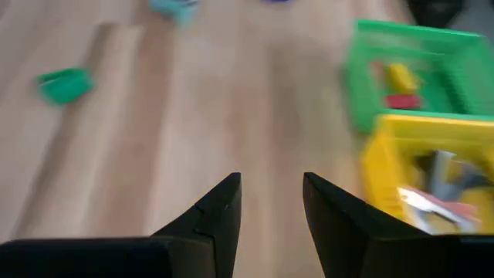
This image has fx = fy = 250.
Q1. Do you know how far the fingertips are from the yellow basket at pixel (x=409, y=135), in m? Number only.
A1. 0.167

